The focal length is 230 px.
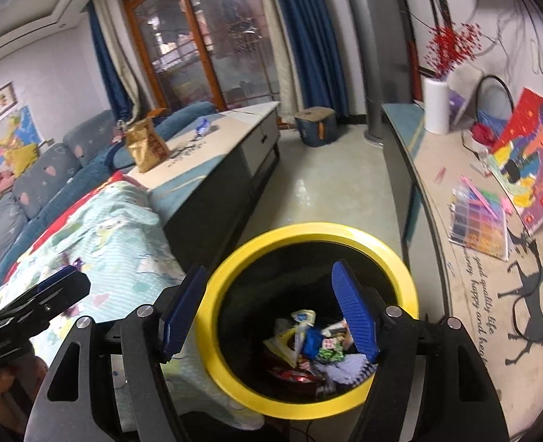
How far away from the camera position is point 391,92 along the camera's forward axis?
3.950 ft

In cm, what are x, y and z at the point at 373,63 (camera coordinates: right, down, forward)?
(67.8, -101.8, 111.2)

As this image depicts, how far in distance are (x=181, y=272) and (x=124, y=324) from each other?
0.976 ft

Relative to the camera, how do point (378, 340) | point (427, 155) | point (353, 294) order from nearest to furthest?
1. point (378, 340)
2. point (353, 294)
3. point (427, 155)

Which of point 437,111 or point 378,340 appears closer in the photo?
point 378,340

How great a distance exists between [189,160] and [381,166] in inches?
43.70

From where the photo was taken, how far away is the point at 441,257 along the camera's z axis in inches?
12.32

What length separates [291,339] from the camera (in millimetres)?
373

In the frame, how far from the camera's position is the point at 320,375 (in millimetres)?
324

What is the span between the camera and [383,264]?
26.4 centimetres

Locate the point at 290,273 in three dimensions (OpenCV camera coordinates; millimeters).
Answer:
(31, 86, 369)

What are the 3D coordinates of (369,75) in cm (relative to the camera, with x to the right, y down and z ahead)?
(67.3, -97.5, 119.8)

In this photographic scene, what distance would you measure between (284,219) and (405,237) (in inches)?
24.17

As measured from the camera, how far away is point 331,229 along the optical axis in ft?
1.057

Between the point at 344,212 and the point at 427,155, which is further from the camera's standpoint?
the point at 344,212

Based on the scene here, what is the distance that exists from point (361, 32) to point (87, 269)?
1752 mm

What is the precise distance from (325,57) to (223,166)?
51.99 inches

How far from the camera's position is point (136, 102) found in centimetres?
200.8

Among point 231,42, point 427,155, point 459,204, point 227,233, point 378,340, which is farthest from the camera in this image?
point 231,42

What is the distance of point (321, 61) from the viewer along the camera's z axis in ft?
4.648

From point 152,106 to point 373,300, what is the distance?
3.015m

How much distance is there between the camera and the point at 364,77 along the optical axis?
1.247 metres

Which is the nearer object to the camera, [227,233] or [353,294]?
[353,294]
